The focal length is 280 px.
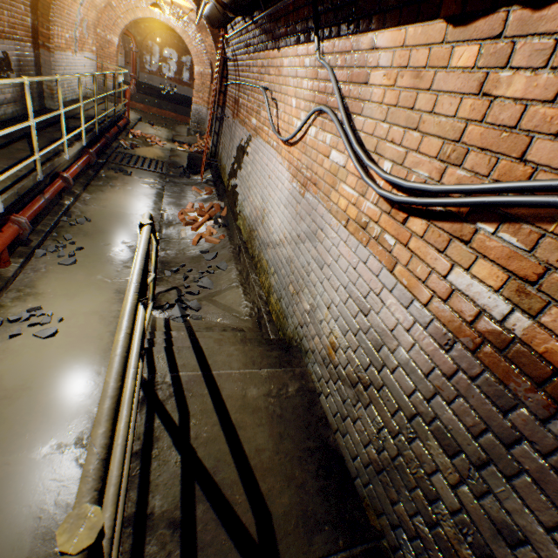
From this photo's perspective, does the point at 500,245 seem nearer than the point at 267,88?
Yes

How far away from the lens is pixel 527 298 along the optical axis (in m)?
1.05

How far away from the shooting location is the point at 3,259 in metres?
3.59

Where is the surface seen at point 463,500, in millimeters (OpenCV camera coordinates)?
(813, 979, 1230)

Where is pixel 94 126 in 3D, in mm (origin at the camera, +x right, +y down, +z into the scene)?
(-4874, -4022, 7375)

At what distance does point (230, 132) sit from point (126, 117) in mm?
7191

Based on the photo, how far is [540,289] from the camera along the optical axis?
1.01 m

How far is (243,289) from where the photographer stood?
423 cm

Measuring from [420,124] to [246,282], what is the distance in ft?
10.7

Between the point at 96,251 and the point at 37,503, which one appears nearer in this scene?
the point at 37,503

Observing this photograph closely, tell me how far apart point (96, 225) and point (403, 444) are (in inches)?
236

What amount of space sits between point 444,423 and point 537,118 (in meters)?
1.32

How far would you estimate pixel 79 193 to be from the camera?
6031 millimetres

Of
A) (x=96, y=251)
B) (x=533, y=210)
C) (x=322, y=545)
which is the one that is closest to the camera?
(x=533, y=210)

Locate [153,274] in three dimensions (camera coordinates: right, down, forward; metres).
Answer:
(-1.58, -0.06, 3.52)

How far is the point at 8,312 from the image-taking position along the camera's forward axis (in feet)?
10.8

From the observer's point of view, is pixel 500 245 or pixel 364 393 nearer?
pixel 500 245

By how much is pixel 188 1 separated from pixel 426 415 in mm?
12483

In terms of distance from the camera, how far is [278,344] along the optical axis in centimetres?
300

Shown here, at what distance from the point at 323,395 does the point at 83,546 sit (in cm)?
205

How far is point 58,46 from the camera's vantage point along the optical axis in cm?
786

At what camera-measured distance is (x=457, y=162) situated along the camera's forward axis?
1.31 meters

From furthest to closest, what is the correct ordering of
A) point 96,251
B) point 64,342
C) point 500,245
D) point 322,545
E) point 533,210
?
point 96,251 → point 64,342 → point 322,545 → point 500,245 → point 533,210
